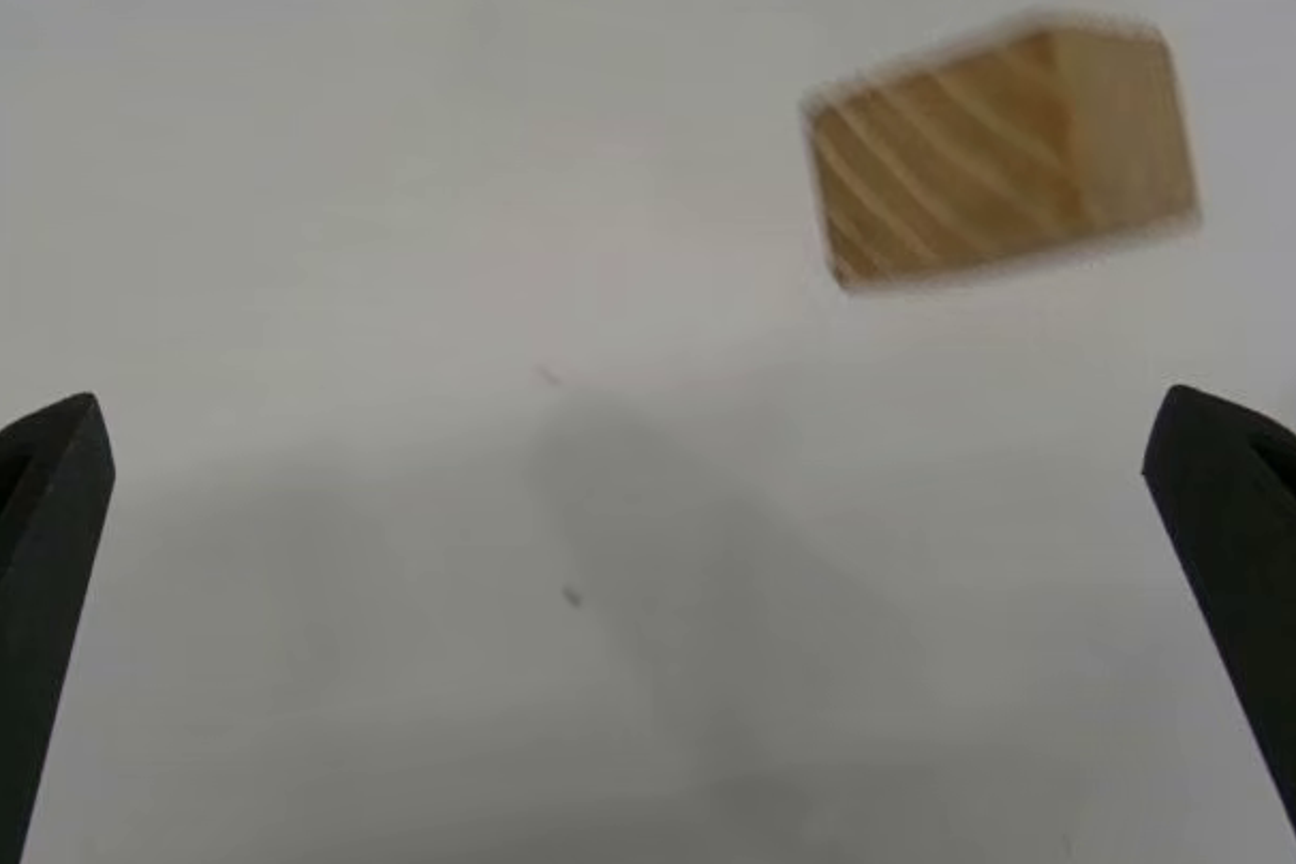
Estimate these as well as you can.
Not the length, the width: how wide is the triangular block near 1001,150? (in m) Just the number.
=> 0.027
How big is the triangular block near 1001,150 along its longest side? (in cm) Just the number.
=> 4.9
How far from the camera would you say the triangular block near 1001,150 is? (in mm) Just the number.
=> 164
